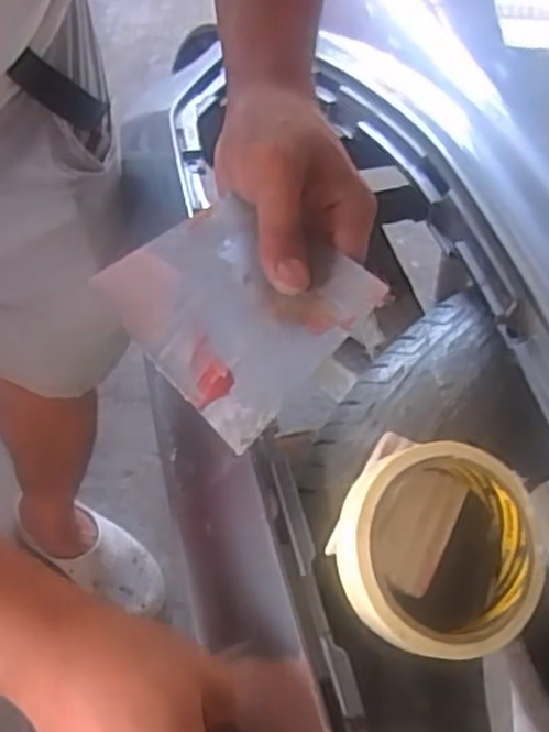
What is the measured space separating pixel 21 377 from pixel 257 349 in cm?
44.9

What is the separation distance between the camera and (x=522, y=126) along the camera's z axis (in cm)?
50.6

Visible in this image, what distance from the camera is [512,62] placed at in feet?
1.766

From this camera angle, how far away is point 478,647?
1.141 ft

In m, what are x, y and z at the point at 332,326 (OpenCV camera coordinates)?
(0.025, -0.016, 0.366)

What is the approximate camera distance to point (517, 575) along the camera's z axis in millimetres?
374

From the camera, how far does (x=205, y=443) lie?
0.423 m

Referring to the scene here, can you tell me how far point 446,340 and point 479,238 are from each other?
0.060m

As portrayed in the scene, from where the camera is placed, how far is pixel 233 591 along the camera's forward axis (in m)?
0.376

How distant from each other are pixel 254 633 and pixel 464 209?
268mm

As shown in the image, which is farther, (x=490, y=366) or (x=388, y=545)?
(x=490, y=366)

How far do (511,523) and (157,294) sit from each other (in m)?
0.203

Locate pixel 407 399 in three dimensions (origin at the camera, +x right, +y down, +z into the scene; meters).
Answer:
(0.068, 0.019, 0.427)

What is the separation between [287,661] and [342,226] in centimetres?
20.2

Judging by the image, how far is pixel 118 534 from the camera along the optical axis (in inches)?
49.32

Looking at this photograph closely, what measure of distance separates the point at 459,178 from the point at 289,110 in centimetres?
13.5

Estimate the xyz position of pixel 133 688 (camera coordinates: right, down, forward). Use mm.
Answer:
(-53, 123, 288)

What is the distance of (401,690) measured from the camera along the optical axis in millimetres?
350

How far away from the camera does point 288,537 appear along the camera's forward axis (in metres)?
0.378
